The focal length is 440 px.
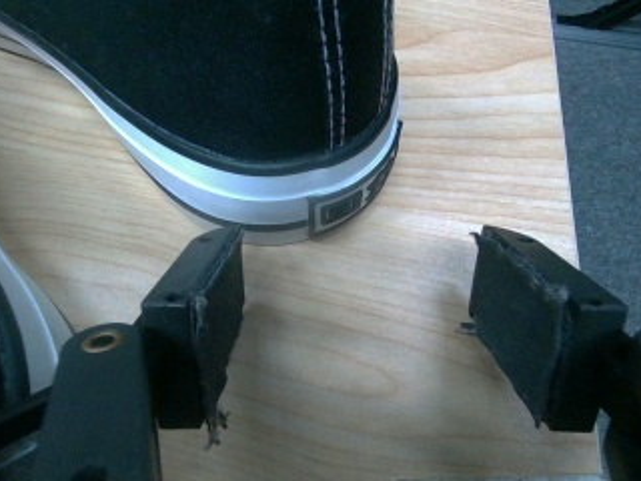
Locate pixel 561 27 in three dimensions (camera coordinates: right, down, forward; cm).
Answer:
(66.0, -58.5, 118.9)

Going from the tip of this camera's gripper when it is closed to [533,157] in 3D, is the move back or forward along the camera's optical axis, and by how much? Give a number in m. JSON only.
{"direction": "forward", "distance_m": 0.025}

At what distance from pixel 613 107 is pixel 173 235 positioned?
121.9 cm

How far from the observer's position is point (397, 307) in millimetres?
115

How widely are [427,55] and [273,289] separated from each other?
0.348ft

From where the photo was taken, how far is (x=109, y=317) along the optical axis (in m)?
0.11

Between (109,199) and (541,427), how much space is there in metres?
0.13

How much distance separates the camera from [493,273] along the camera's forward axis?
86mm

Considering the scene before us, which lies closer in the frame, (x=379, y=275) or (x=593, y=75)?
(x=379, y=275)

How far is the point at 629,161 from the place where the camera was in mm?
956

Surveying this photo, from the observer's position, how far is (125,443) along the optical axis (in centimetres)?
4.8

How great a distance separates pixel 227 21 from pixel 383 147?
0.167ft

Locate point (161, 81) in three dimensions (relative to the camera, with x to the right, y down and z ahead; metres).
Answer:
(-0.032, -0.032, 0.085)

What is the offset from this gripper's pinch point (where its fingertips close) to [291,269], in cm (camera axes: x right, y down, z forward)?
(-1.6, 0.2, 0.7)

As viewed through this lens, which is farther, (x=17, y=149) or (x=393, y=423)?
(x=17, y=149)

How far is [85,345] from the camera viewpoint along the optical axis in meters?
0.06

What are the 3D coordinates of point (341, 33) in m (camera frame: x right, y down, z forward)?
(0.004, -0.035, 0.073)

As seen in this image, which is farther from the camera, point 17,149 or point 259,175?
point 17,149

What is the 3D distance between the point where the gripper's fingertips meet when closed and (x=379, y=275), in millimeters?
11

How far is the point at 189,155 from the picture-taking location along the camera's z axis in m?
0.10

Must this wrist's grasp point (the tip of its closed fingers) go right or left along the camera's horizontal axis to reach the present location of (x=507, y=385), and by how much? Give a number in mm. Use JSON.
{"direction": "right", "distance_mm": 38}

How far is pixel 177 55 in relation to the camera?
0.259 feet

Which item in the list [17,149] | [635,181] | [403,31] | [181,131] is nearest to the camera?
[181,131]

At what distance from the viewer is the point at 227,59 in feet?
0.25

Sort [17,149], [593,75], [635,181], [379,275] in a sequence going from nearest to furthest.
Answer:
1. [379,275]
2. [17,149]
3. [635,181]
4. [593,75]

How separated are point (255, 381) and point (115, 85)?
0.248 ft

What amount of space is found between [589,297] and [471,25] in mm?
138
